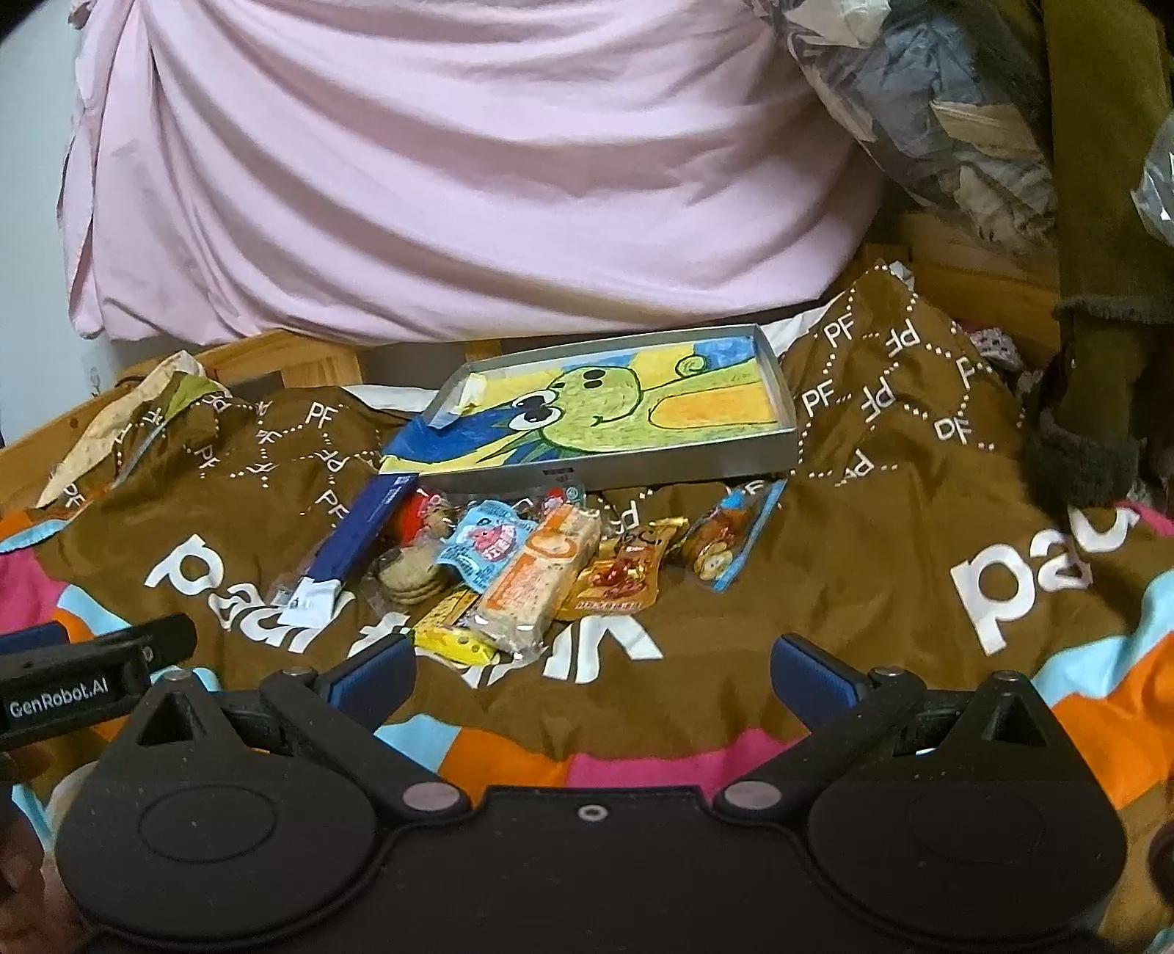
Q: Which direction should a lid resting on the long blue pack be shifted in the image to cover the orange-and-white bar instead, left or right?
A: right
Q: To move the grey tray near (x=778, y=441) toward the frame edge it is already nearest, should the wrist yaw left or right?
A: left
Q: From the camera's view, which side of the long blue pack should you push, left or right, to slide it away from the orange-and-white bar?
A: right
